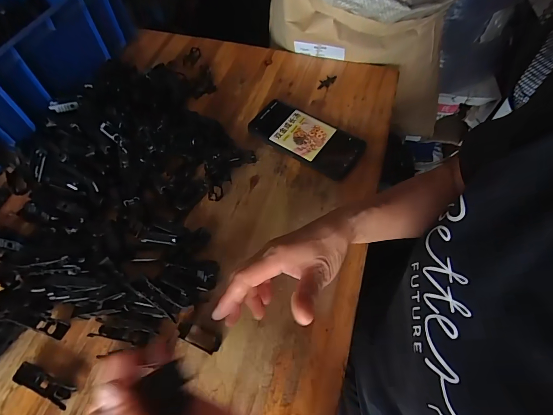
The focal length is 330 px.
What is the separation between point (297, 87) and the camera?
56.4cm

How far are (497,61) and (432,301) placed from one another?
864 millimetres

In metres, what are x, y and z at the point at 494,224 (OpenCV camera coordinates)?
(0.144, 0.011, 0.217)

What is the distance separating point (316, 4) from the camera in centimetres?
51.9

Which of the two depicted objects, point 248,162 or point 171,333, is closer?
point 171,333

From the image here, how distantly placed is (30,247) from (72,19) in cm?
35.5

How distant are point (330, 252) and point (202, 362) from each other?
180mm

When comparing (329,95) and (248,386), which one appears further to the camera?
(329,95)

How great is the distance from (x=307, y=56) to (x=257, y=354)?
0.514 metres

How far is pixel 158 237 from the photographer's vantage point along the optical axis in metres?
0.395

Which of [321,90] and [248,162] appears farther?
[321,90]

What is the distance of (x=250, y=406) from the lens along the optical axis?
0.316m

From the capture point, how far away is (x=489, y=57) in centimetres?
82.6

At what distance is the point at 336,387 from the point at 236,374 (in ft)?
0.333

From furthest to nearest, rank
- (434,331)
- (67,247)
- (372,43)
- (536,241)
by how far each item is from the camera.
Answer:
1. (372,43)
2. (67,247)
3. (434,331)
4. (536,241)

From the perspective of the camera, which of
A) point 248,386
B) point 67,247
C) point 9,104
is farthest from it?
point 9,104

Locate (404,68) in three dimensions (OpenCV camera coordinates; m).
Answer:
(0.240, -0.262, 0.619)

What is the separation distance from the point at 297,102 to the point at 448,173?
27.0cm

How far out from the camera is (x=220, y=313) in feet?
0.942

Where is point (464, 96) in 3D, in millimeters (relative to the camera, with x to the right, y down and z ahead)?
(512, -301, 892)

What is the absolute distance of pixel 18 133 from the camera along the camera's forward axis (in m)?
0.481

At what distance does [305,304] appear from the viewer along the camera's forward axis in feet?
0.840

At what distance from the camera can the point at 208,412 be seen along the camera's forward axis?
0.253 meters
